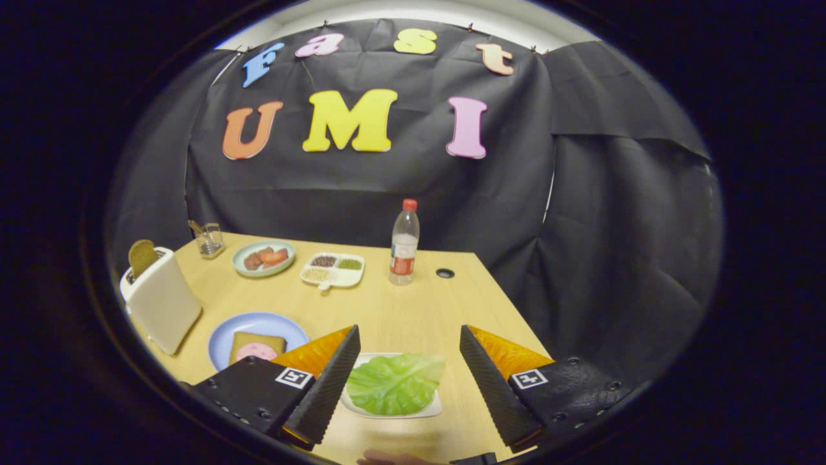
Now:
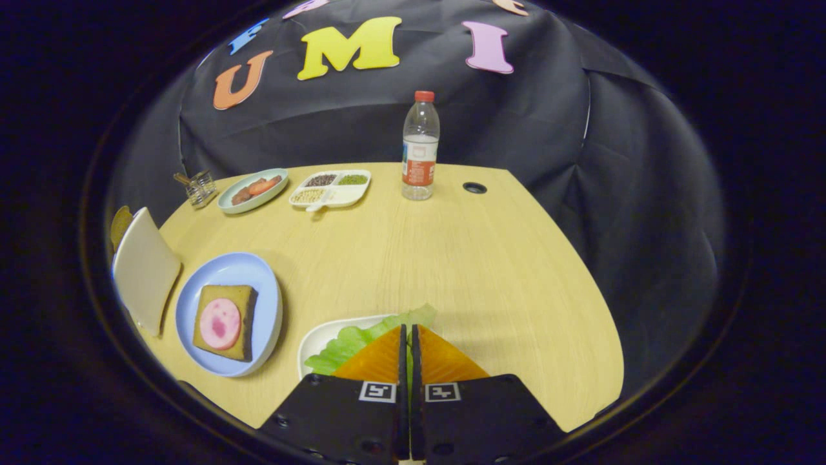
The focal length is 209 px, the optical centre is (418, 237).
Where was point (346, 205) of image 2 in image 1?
[347, 286]
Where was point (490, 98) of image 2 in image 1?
[464, 183]
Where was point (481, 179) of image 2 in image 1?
[451, 265]
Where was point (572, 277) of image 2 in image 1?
[519, 336]
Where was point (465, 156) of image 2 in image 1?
[440, 239]
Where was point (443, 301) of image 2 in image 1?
[421, 356]
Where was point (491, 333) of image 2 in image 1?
[454, 375]
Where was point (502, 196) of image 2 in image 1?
[467, 279]
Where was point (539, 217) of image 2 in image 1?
[496, 294]
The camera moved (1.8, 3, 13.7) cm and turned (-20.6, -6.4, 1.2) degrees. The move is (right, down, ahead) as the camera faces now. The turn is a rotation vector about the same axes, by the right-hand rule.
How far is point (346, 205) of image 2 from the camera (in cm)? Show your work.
In image 1: (347, 286)
Lens distortion: too large to triangulate
Depth ≈ 37.2 cm
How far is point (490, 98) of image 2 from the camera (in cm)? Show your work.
In image 1: (464, 183)
Lens distortion: too large to triangulate
Depth ≈ 51.2 cm
